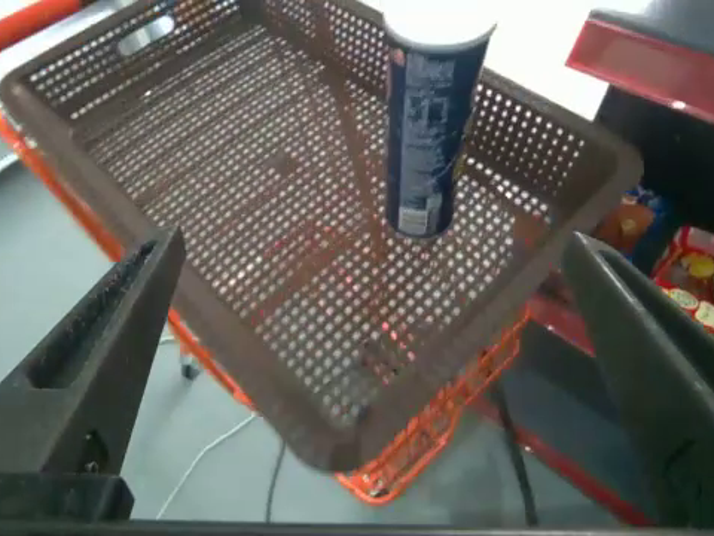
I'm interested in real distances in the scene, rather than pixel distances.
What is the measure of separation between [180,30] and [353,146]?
23.3 cm

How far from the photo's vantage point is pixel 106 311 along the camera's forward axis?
95mm

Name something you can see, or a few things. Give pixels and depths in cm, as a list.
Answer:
- can (432, 121): 31.8 cm

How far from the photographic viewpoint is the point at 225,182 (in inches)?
18.75

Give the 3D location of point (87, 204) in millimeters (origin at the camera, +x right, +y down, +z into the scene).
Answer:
(-205, -48, 361)

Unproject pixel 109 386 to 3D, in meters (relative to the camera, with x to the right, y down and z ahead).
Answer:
(-0.044, 0.021, 0.085)

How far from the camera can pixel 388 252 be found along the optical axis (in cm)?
43.9

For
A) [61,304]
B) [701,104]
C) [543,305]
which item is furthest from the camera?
[61,304]

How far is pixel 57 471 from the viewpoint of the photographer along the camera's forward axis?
67mm

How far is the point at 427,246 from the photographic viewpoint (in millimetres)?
439

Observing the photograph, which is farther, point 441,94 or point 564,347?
point 564,347

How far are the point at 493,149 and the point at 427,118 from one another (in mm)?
163

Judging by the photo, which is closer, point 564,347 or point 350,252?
point 350,252

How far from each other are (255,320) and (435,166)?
0.194 metres

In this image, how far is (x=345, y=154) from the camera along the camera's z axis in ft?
1.592

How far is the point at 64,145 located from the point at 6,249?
0.938 m

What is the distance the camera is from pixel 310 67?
53.6 centimetres

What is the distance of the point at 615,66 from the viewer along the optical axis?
40.1 centimetres
